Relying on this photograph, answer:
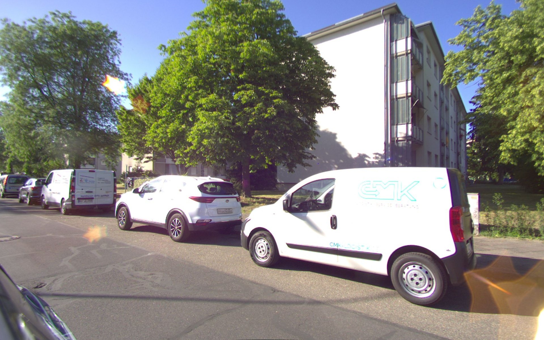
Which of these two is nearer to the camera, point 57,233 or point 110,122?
point 57,233

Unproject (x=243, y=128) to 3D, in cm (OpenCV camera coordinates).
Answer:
(-97, -158, 1133)

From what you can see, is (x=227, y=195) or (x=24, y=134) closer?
(x=227, y=195)

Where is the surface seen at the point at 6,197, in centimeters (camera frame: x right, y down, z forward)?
(-1999, 209, 2163)

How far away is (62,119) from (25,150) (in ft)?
26.2

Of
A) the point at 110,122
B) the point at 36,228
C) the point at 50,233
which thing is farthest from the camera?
the point at 110,122

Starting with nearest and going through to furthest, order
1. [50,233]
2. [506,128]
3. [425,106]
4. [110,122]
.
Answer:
[50,233] → [506,128] → [425,106] → [110,122]

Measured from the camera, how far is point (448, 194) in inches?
132

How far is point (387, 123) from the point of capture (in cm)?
1821

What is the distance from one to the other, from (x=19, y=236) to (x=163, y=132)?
6.70m

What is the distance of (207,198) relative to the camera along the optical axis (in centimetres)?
694

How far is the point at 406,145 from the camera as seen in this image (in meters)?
17.6

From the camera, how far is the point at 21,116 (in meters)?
29.5

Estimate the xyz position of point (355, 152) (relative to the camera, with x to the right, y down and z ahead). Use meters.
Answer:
(6.02, -1.14, 19.46)

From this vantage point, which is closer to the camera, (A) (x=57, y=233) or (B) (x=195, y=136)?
(A) (x=57, y=233)

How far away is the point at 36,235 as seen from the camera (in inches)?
295

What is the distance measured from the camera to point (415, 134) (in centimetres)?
1816

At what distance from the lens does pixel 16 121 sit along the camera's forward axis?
32.1 metres

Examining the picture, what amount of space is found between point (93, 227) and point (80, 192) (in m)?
3.51

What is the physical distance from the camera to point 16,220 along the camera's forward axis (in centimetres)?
1084

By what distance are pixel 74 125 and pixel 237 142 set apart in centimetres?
2782

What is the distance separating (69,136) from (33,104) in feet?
22.6

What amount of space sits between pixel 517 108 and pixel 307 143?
8368 mm
